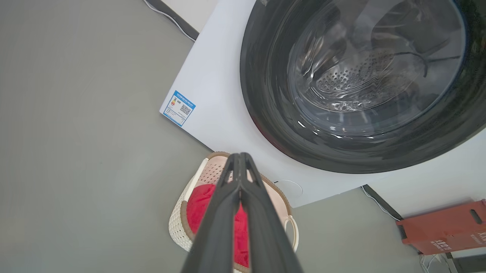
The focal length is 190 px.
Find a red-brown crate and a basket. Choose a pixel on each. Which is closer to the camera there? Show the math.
Red-brown crate: pixel (444, 231), depth ~ 135.3 cm
Basket: pixel (176, 222), depth ~ 36.2 cm
Depths: 36.2 < 135.3
Answer: basket
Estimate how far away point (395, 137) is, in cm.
42.6
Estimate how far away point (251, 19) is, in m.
0.345
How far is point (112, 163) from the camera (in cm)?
47.5
